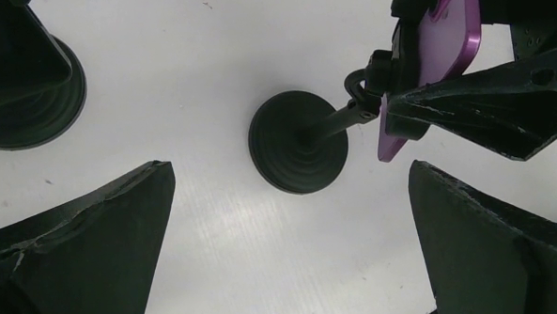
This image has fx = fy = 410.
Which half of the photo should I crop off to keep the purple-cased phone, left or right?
left
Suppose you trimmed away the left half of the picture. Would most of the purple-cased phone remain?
yes
